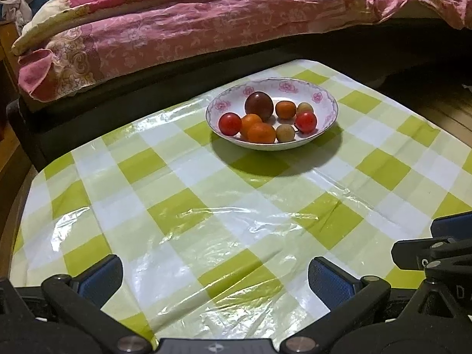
Teleop here, how wide is the dark plum so I can set the jaws?
About 4.1 cm.
Measure the glossy green-and-white check cloth near x=213, y=217 to the dark plum near x=258, y=105, straight line.
About 17.9 cm.
Camera-to-dark plum range?
About 38.4 cm.
